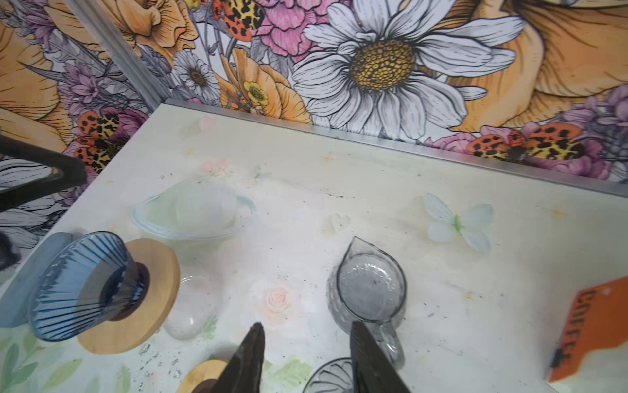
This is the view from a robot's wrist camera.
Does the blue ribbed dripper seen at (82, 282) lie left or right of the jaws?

My answer: left.

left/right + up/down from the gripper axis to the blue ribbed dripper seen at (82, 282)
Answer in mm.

Shift 248mm left and 91mm down.

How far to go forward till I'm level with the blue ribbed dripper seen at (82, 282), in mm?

124mm along the approach axis.

